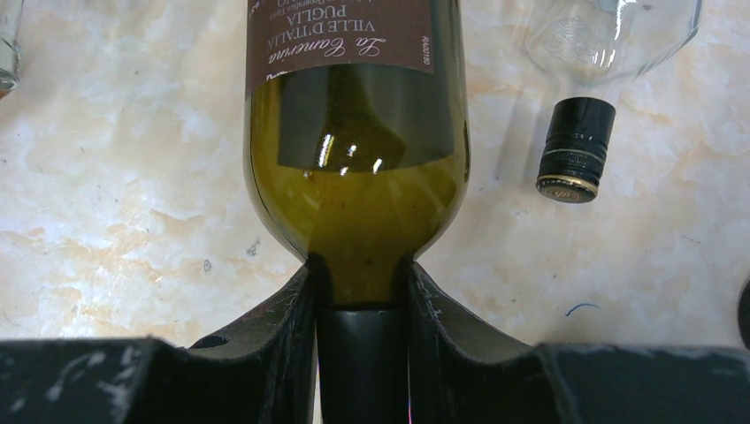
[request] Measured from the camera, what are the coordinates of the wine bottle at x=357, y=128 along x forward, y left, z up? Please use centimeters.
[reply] (9.9, 0.5, 2.2)
